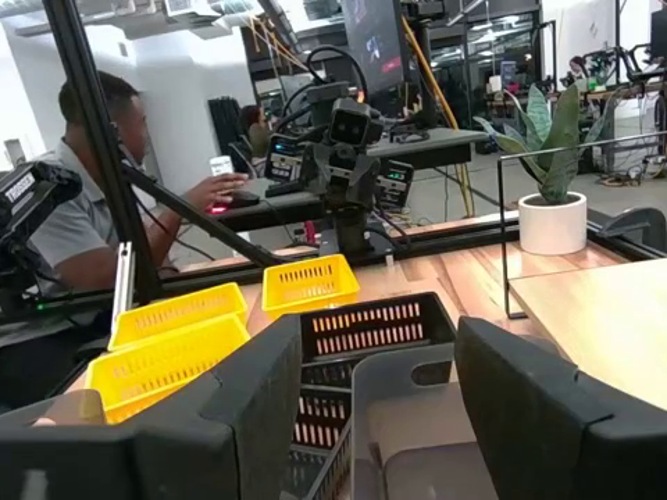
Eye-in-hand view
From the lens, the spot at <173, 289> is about 79cm away.
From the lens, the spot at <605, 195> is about 350cm away.
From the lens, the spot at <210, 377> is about 7cm away.
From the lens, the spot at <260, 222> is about 111cm away.
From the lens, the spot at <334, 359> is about 45cm away.
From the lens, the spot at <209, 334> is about 50cm away.
